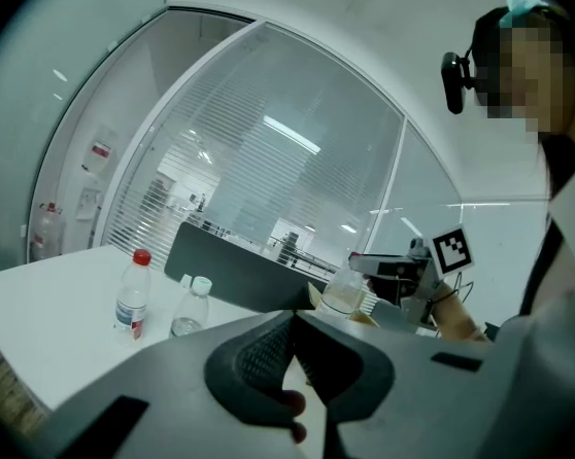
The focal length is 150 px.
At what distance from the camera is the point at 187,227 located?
555mm

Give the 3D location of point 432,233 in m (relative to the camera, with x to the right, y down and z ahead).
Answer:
(1.216, 0.024, 1.019)

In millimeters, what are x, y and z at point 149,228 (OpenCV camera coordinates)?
(-598, -5, 552)

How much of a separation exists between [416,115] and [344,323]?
172.5cm

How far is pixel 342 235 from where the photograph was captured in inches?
31.75

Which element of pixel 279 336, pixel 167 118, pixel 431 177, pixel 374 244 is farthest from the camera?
pixel 431 177

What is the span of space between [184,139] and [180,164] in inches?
4.65

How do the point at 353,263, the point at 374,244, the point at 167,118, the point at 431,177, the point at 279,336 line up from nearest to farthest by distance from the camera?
the point at 279,336 → the point at 353,263 → the point at 167,118 → the point at 374,244 → the point at 431,177

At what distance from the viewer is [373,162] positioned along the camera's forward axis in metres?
0.83

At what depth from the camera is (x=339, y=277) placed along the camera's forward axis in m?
0.25

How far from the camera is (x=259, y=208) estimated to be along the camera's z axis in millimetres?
700

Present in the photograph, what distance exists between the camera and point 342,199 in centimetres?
79.1

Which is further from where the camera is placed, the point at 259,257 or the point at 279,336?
the point at 259,257

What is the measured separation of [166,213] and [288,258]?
0.59m

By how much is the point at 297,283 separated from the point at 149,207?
2.451 ft

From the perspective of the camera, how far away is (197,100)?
0.56 metres

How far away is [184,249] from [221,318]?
301 millimetres

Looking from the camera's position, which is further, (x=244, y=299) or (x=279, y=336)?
(x=244, y=299)

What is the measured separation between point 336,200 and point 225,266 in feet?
2.03

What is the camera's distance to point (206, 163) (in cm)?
61.7

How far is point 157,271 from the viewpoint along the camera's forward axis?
536mm

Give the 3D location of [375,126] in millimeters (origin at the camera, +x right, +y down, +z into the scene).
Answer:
(572, -685, 829)

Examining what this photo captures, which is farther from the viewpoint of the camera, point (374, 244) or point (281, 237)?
point (374, 244)
